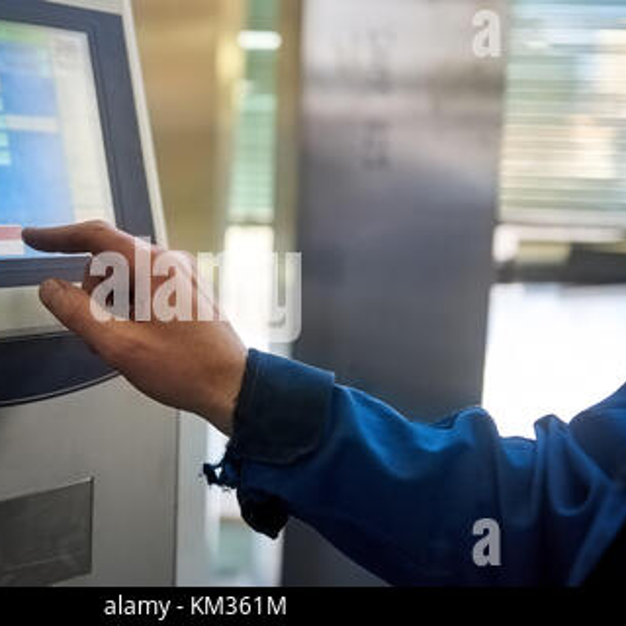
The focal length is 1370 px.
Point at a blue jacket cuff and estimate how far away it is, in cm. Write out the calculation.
Location: (272, 431)
Opposite edges: (245, 521), (294, 362)
Size in pixels = √((294 − 245)² + (521 − 362)²) = 166 px
Actual size ≈ 13.0 cm
Depth = focal length × actual size ÷ size in pixels = 1370 × 13.0 ÷ 166 = 107.3 cm
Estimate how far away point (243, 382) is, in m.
1.076
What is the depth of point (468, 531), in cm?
107.3
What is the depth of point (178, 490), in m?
1.365
